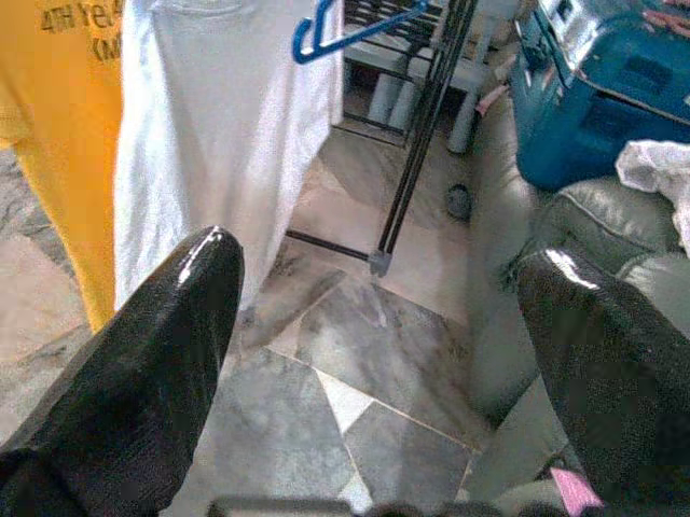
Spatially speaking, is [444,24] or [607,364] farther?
[444,24]

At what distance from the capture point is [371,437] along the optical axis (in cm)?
86.2

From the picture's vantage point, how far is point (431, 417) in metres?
0.915

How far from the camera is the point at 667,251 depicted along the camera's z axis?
49.8 cm

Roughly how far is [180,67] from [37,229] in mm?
861

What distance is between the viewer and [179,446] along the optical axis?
0.072 meters

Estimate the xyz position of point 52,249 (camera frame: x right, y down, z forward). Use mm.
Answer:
(-696, -16, 1040)

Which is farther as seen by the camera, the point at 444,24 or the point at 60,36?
the point at 444,24

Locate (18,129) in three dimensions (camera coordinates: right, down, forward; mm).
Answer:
(-392, -152, 526)

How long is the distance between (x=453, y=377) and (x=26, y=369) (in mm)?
866

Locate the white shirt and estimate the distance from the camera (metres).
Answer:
(216, 139), 0.537 metres

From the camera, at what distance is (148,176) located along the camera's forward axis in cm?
48.3

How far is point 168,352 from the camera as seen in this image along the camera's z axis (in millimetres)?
65

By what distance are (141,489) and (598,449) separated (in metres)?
0.074

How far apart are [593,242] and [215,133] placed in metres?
0.522

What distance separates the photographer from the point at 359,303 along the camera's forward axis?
1.093m

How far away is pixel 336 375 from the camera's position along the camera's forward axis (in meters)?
0.942

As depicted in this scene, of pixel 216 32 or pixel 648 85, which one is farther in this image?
pixel 648 85
